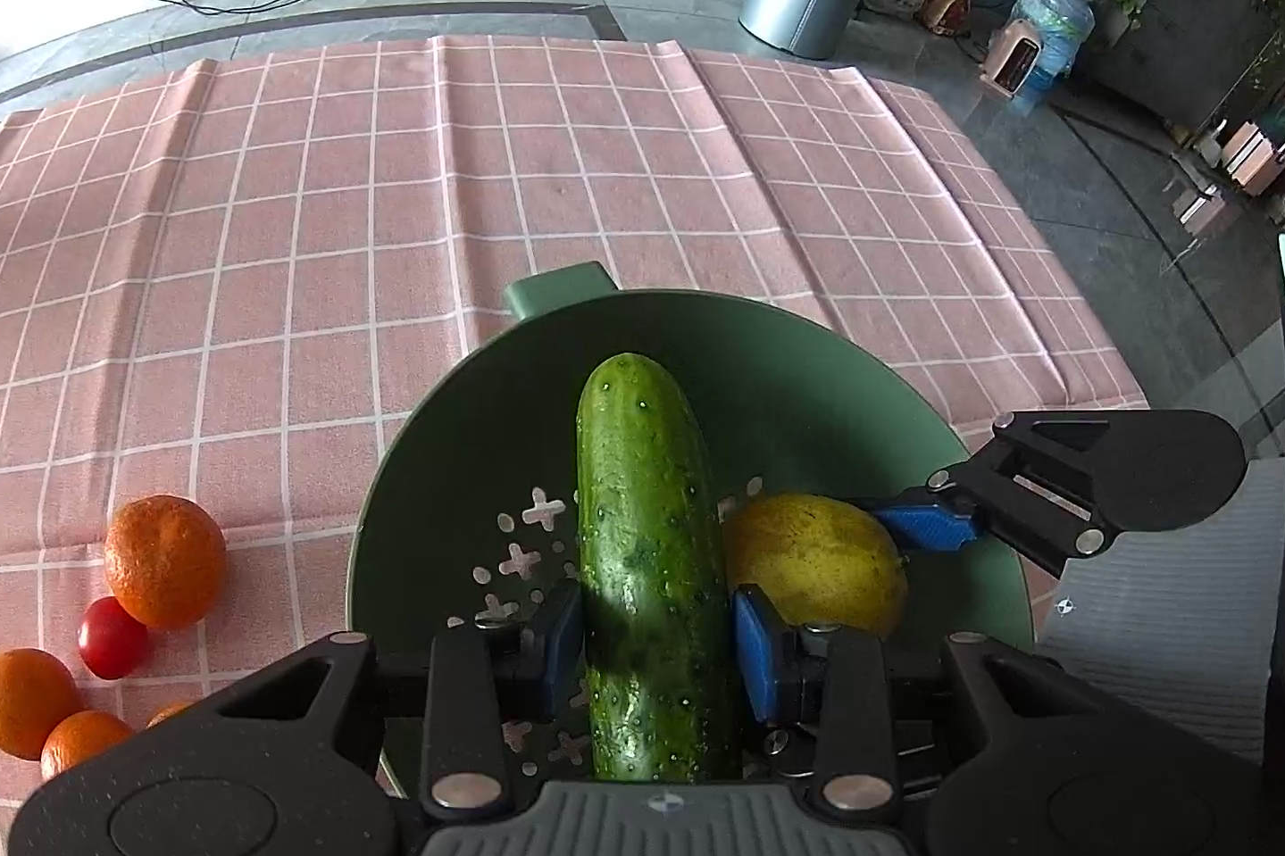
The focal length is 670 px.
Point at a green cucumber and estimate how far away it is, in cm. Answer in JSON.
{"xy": [648, 557], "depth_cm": 14.0}
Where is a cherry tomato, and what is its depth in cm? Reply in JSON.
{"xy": [112, 636], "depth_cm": 15.7}
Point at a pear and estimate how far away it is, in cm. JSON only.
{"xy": [817, 557], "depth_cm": 17.1}
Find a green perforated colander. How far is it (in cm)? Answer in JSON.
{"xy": [447, 451], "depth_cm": 17.6}
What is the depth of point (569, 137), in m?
0.35
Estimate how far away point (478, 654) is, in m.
0.09
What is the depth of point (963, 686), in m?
0.08
